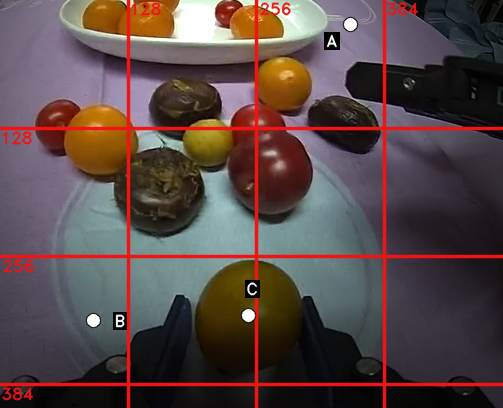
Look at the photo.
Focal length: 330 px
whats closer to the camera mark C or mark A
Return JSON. {"answer": "mark C"}
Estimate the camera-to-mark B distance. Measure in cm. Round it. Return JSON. {"answer_cm": 11}
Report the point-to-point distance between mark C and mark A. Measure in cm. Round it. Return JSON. {"answer_cm": 38}
